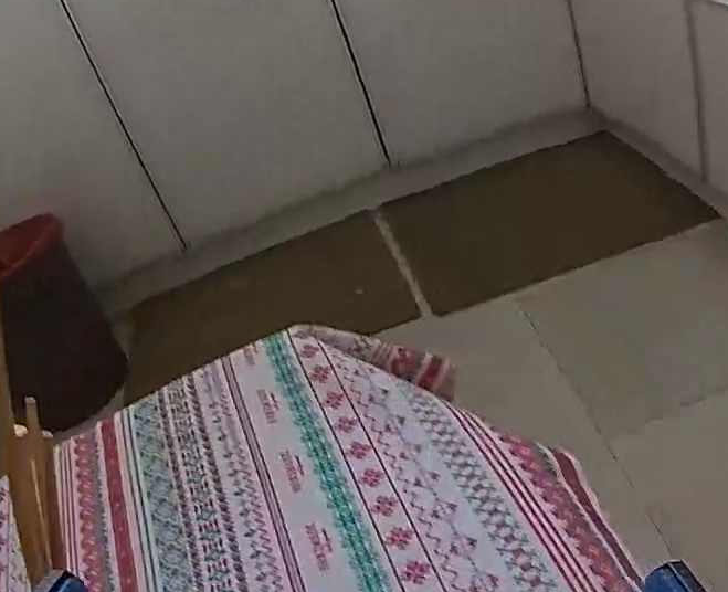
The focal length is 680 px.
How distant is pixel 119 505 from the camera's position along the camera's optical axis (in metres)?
0.484

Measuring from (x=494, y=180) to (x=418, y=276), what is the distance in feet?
0.992

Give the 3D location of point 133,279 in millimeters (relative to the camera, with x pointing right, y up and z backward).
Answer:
(-445, 38, -1268)

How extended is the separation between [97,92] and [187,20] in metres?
0.193

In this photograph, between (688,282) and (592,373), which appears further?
(688,282)

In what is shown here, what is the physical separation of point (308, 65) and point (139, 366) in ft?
1.950

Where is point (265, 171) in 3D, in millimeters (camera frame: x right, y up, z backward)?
(-176, 226, -1210)

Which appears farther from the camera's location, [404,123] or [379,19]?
[404,123]

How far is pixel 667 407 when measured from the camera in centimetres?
72.8

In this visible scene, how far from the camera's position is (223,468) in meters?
0.484

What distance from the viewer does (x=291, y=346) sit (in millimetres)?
570

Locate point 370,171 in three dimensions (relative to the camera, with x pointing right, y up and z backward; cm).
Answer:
(1.2, 23.1, -125.3)

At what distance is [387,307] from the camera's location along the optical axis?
3.462 ft

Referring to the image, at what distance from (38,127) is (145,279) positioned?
0.368 meters

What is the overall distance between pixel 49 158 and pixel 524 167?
878 millimetres

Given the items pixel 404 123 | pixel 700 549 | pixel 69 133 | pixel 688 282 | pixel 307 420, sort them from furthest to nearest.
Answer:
pixel 404 123
pixel 69 133
pixel 688 282
pixel 700 549
pixel 307 420

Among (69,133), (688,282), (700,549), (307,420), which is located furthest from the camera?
(69,133)

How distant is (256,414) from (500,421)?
0.376 metres

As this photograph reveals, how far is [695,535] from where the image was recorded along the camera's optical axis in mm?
588

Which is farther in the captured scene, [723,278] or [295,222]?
[295,222]

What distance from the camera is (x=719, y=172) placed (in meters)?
0.871

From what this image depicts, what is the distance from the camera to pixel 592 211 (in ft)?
3.598

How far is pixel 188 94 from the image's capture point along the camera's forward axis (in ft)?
3.623
